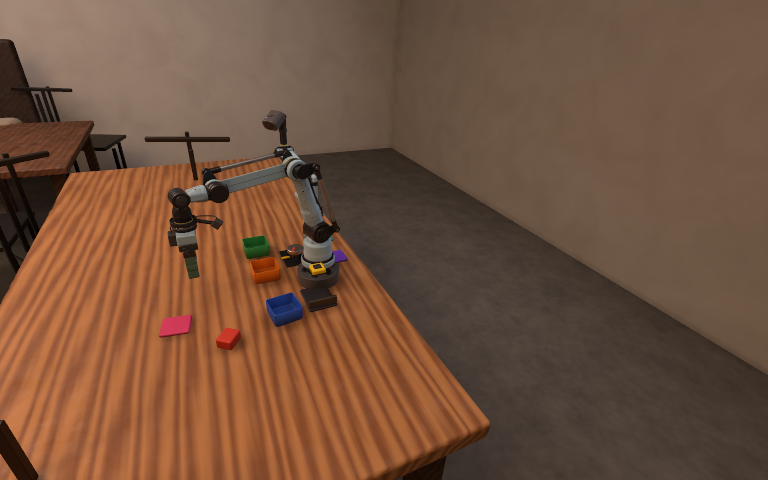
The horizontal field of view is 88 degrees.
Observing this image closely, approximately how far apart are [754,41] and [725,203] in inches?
33.97

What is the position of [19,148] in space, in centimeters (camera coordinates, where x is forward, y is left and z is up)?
(278.9, 255.4, 64.1)

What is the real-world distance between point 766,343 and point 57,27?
19.990 ft

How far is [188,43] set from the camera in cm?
430.2

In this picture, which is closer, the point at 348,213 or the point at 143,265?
the point at 143,265

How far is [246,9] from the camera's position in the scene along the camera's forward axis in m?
4.393

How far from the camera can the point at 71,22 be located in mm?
3822

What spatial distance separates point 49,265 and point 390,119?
4.838 metres

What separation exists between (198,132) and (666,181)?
4671 millimetres

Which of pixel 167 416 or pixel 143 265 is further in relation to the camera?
pixel 143 265

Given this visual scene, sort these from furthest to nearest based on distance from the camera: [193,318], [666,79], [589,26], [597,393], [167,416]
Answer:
[589,26] > [666,79] > [597,393] > [193,318] > [167,416]

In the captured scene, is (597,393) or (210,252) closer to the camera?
(210,252)

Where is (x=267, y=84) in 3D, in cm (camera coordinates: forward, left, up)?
(483.4, 141.5, 188.8)

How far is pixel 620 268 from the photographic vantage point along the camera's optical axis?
9.796 ft

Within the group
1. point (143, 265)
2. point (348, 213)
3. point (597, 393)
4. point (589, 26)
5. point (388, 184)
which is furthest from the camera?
point (388, 184)

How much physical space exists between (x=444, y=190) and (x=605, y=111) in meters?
1.936

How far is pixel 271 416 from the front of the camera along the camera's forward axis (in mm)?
993

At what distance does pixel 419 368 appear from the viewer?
3.796 feet

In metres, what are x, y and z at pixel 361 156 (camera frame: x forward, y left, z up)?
(5.514, 0.312, 1.157)

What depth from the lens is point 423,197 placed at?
433.5 cm

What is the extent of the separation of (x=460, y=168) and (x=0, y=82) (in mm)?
4368

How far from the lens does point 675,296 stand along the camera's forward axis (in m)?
2.664

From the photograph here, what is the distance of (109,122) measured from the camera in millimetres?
4313
